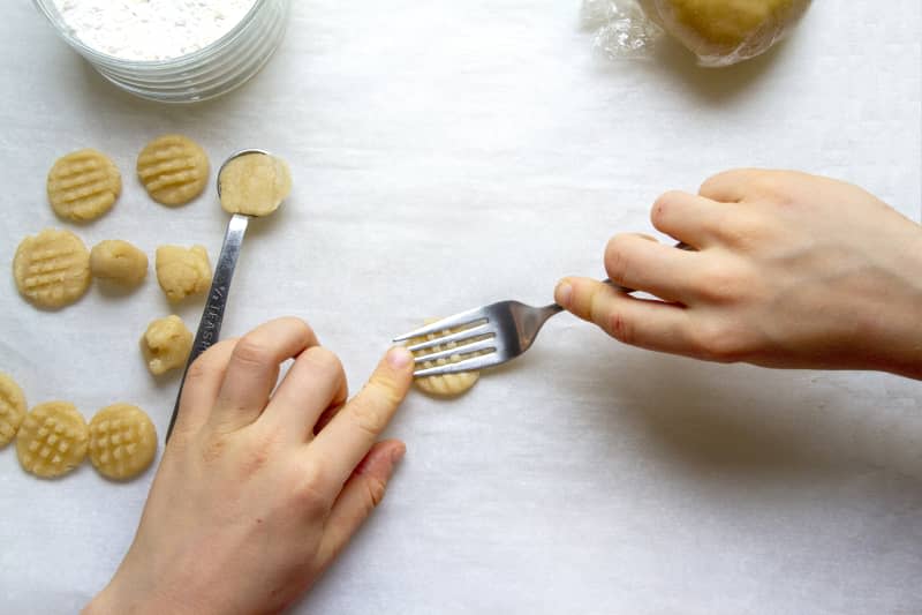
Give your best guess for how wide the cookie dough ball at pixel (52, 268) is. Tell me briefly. Approximately 0.029 meters.
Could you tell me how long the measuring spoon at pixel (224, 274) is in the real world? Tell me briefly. Maybe 0.114 meters.
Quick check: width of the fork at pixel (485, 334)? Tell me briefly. Somewhere near 0.022 meters.
